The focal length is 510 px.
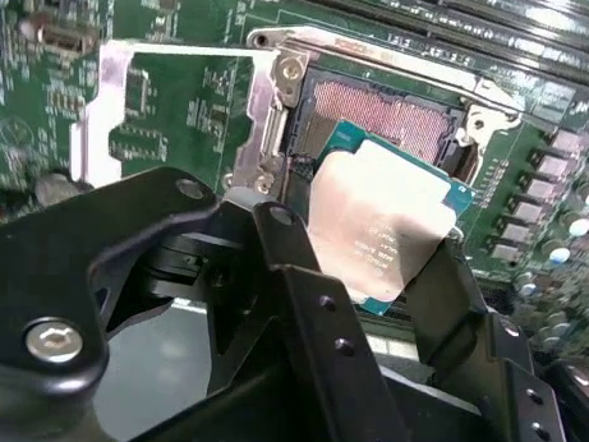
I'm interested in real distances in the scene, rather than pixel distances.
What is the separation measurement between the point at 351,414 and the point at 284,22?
142 millimetres

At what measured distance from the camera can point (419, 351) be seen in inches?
5.36

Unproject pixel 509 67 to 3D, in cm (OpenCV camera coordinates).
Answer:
(7.5, -5.4, 17.4)

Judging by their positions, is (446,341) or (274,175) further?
(274,175)

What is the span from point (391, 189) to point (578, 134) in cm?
8.3

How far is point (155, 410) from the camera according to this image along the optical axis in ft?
0.615

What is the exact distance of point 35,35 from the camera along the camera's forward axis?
0.172 metres

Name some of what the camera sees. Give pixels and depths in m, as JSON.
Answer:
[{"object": "cpu", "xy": [378, 231], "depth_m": 0.154}]

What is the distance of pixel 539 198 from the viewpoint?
7.76 inches

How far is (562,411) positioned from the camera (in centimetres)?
10.6

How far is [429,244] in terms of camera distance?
0.504 feet

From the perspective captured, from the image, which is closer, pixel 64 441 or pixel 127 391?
pixel 64 441

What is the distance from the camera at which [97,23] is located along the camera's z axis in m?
0.181

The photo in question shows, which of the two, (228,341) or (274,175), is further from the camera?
(274,175)

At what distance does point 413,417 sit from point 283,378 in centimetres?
2.4

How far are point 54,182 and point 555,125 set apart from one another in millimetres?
194

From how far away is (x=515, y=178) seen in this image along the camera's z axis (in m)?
0.196

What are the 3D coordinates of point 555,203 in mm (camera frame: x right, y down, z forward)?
(107, -7, 200)
